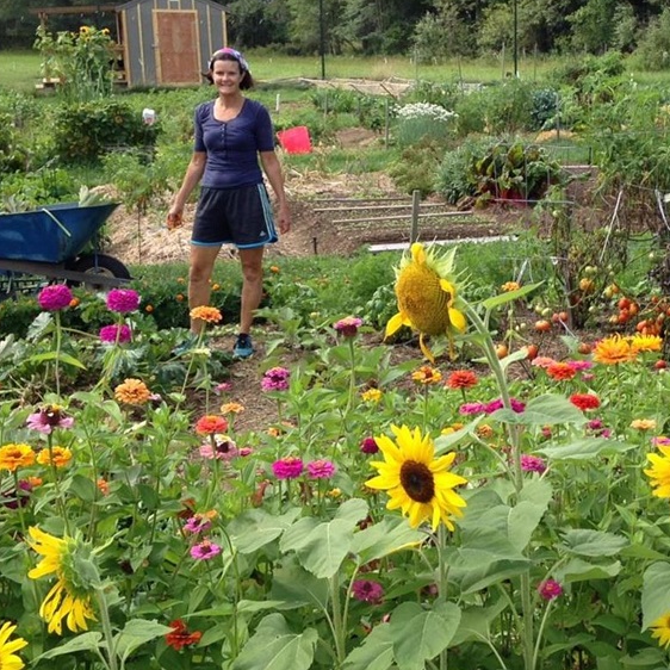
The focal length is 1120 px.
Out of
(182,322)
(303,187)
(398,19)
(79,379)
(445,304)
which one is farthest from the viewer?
(398,19)

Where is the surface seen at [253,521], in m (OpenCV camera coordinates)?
(-0.13, 0.30, 1.83)

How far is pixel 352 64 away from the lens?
3755 centimetres

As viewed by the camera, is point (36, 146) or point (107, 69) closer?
point (36, 146)

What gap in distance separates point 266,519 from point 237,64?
4018 millimetres

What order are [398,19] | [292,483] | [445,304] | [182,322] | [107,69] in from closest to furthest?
[445,304] → [292,483] → [182,322] → [107,69] → [398,19]

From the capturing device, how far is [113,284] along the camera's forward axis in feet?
22.6

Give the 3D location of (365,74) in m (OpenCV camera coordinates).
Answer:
(0.86, -7.35, 31.73)

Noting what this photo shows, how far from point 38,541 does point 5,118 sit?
40.8ft

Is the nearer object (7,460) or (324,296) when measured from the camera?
(7,460)

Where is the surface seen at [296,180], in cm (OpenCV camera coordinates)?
(-43, -171, 1248)

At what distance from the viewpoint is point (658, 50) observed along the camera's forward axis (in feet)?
104

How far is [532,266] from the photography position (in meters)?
5.91

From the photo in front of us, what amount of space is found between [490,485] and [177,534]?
0.69m

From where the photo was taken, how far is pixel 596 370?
3465 millimetres

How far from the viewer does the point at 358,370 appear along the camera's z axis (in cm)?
263

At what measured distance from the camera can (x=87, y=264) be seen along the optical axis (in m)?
7.24

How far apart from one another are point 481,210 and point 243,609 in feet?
29.5

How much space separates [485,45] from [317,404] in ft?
119

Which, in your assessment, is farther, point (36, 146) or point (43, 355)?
point (36, 146)

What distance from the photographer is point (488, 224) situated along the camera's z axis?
957 cm

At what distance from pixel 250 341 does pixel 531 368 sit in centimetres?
160

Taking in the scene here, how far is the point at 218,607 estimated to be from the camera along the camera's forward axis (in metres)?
1.72
